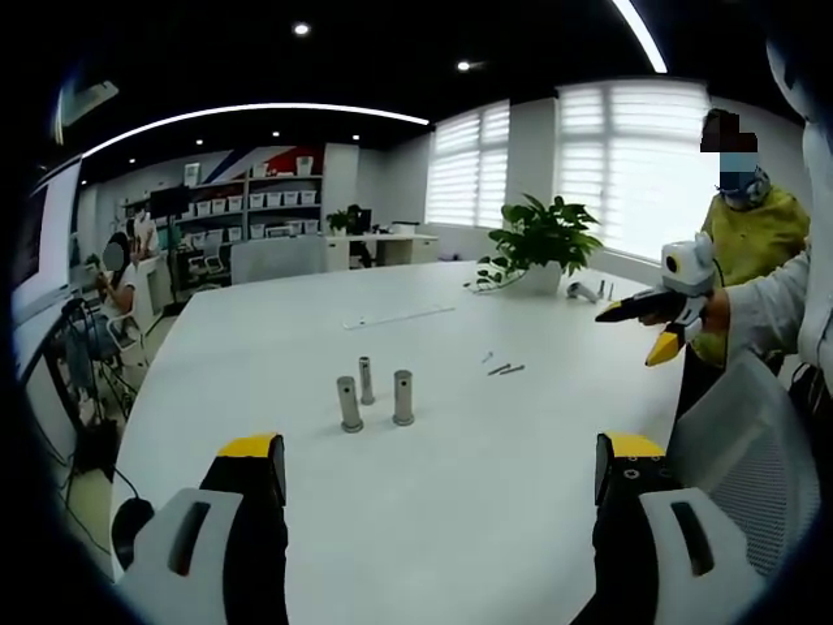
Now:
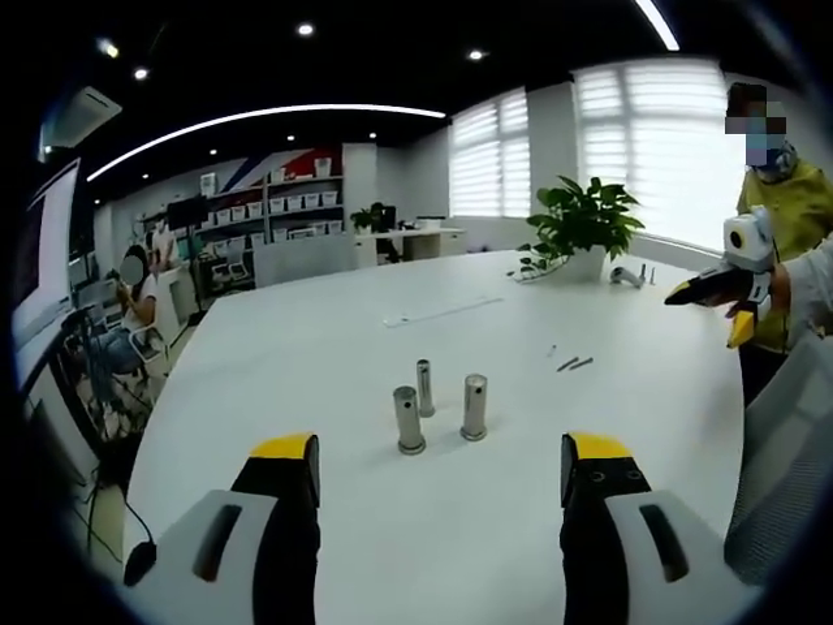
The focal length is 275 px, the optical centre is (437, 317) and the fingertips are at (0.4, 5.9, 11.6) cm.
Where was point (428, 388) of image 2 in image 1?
[369, 381]
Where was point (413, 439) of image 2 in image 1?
[352, 419]
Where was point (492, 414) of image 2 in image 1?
[419, 405]
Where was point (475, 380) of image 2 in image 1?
[403, 375]
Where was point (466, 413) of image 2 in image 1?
[396, 402]
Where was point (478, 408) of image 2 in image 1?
[405, 398]
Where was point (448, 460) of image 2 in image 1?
[379, 439]
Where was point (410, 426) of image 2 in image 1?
[349, 408]
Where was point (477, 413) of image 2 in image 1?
[404, 402]
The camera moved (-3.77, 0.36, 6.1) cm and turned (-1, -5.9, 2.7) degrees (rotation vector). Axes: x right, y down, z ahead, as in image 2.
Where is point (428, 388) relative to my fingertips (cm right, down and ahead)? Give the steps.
Same point in image 1: (369, 381)
Lens distortion: too large to triangulate
Depth by eye ≈ 26.9 cm
Right of the camera ≈ -0.9 cm
Down from the camera ≈ 7.2 cm
Offset = (right, down, depth) - fingertips = (-0.9, 7.2, 26.9) - (0.4, 5.9, 11.6) = (-1.3, 1.3, 15.3) cm
Between the fingers? no
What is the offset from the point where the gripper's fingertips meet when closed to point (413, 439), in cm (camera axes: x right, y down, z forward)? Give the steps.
Same point in image 1: (352, 419)
Lens distortion: too large to triangulate
Depth by eye ≈ 22.7 cm
Right of the camera ≈ -2.2 cm
Down from the camera ≈ 10.9 cm
Offset = (right, down, depth) - fingertips = (-2.2, 10.9, 22.7) - (0.4, 5.9, 11.6) = (-2.6, 5.0, 11.1) cm
Between the fingers? no
